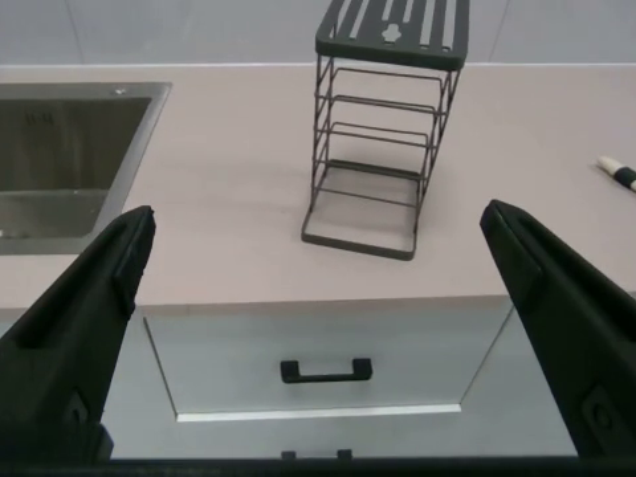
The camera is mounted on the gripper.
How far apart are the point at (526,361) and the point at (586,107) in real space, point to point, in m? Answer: Just about 0.47 metres.
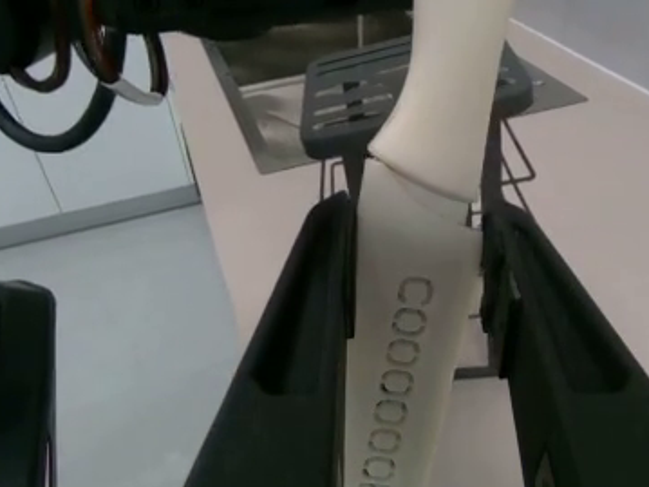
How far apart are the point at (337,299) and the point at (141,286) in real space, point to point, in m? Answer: Just about 1.61 metres.
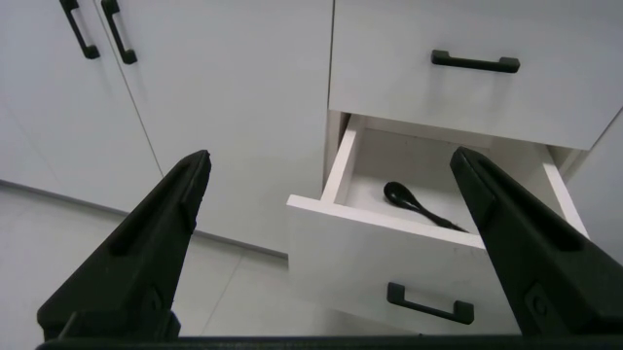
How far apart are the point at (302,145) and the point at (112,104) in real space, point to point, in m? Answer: Just about 0.38 metres.
